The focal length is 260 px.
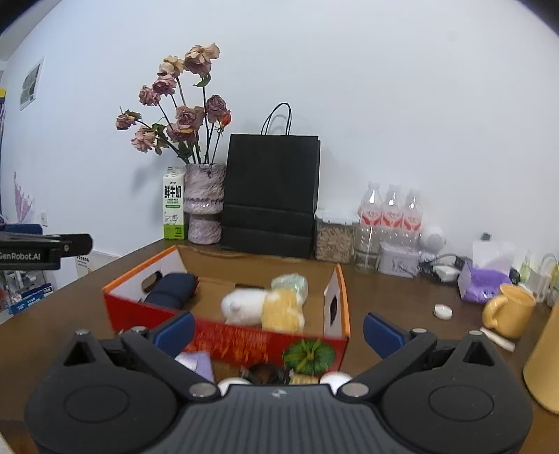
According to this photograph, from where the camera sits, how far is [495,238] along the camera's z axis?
643mm

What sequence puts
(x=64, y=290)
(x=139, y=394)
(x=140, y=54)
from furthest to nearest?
(x=140, y=54)
(x=64, y=290)
(x=139, y=394)

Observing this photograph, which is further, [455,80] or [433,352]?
[455,80]

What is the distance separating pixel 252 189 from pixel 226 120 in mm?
205

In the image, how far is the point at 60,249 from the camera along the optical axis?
14.9 centimetres

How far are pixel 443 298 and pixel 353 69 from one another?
2.227 ft

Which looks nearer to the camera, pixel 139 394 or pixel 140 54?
pixel 139 394

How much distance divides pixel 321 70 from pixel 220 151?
1.348 ft

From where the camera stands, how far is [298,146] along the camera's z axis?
62.3 cm

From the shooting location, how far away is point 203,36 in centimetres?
66.2

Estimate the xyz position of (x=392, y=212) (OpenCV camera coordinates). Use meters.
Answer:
(0.316, -0.114, 0.684)

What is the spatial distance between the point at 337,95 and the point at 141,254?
0.721 m

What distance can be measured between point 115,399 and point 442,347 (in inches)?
4.06

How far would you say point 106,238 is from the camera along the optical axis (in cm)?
101.7

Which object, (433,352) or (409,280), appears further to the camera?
(409,280)

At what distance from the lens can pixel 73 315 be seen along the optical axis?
1.121 feet

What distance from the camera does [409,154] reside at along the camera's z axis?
65.3 cm

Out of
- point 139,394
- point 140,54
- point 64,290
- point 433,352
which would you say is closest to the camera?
point 139,394

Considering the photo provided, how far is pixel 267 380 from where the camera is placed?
0.267m

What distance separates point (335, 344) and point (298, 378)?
0.200ft

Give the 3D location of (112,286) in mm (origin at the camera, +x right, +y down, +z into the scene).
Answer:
(-243, 50, 319)

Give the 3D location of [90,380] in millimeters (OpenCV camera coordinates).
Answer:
(-50, 34, 48)

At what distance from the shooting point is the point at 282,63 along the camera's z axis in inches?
25.66
